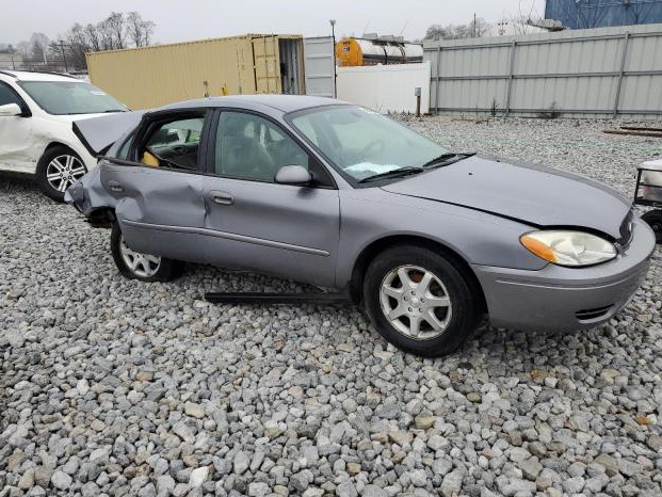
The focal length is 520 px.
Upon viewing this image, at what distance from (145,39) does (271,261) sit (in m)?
68.6

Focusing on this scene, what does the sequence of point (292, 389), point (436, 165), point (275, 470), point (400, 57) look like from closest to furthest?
point (275, 470) → point (292, 389) → point (436, 165) → point (400, 57)

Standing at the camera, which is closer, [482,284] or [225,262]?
[482,284]

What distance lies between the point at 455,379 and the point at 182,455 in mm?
1532

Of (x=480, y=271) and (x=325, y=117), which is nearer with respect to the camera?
(x=480, y=271)

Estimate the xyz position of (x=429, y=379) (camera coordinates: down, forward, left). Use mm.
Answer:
(752, 3015, -565)

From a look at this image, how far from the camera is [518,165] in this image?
373cm

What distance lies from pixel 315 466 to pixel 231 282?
2.28 meters

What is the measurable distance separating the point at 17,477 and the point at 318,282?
6.28ft

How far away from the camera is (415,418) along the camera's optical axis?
2.72 meters

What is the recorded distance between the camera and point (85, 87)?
8.34 meters

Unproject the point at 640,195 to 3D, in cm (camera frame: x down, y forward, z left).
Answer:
(-48, 480, -283)

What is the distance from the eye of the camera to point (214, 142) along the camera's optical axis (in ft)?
12.4

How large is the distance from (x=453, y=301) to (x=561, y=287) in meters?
0.56

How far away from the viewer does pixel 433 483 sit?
231cm

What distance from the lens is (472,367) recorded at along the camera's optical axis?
3.11 m

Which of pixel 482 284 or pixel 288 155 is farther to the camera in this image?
pixel 288 155

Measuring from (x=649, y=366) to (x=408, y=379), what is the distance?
141 centimetres

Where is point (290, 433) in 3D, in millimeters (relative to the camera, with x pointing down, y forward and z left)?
(935, 2644, 205)

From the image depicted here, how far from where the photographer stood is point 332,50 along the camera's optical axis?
15512 mm

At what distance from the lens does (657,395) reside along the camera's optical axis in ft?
9.14

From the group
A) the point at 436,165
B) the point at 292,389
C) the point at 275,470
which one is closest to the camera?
the point at 275,470

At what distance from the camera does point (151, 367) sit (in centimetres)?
329
